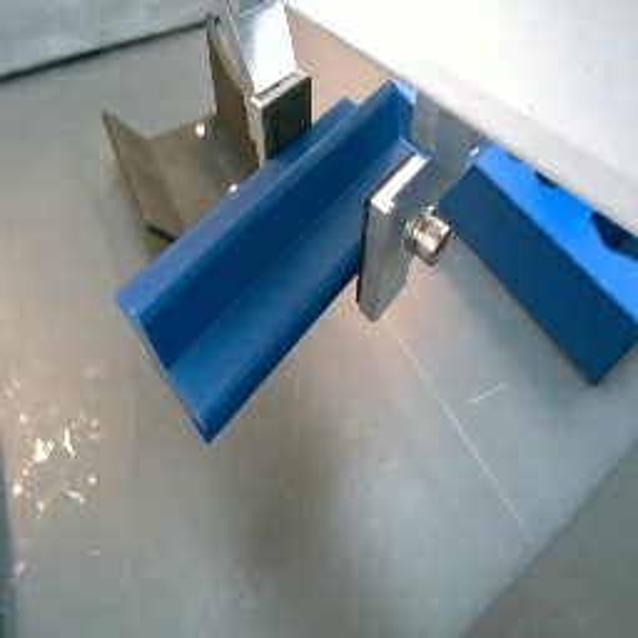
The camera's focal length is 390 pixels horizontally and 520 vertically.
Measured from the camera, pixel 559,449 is 236 millimetres away.
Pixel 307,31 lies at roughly 477 millimetres from the camera.
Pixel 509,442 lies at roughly 237 millimetres from the camera.
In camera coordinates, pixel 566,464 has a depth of 231 millimetres.
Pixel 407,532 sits 212 millimetres from the camera.
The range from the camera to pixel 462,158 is 102 millimetres.
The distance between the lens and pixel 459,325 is 277 millimetres.
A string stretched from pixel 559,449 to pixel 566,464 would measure 7 millimetres.
